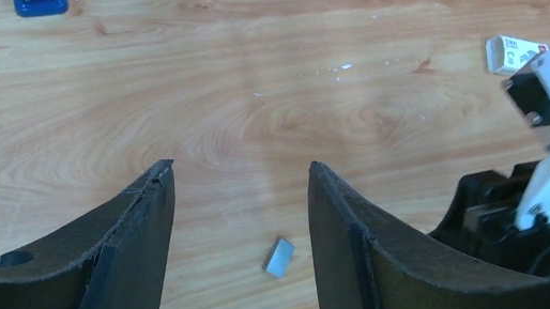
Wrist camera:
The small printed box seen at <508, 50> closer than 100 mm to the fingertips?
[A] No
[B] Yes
[A]
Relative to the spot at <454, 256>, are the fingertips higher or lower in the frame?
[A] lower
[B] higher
[B]
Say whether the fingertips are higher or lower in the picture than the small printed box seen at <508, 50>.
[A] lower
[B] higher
[A]
